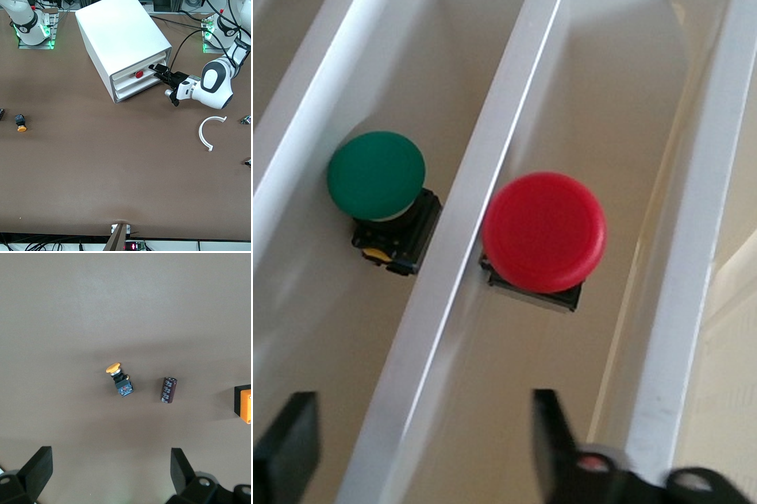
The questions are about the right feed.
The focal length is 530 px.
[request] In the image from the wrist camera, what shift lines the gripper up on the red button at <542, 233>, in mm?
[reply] Right by 35mm, then up by 57mm.
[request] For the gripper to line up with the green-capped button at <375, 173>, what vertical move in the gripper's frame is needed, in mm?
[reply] Up by 75mm.
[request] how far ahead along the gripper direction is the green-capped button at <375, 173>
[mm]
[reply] Around 43mm.
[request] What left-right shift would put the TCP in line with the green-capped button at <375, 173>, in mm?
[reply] Left by 22mm.
